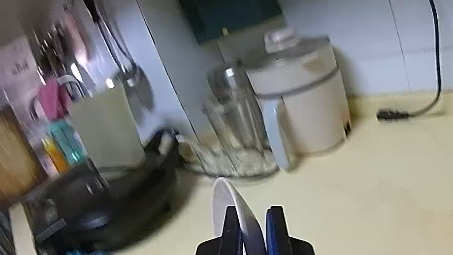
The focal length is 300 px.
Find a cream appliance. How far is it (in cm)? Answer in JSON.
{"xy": [296, 79], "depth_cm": 48.6}
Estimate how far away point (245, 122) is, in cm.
59.8
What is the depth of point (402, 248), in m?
0.295
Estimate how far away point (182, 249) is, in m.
0.440
